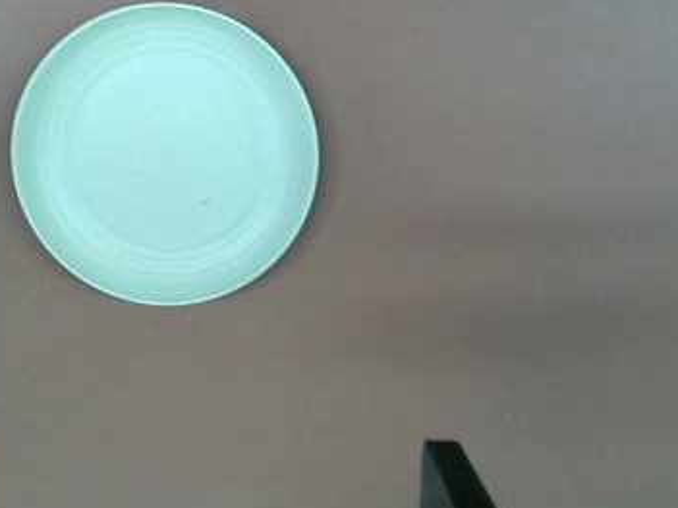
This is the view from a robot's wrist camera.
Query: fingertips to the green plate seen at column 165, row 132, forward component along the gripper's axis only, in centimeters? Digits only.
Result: 41.0
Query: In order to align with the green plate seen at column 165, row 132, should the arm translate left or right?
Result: left
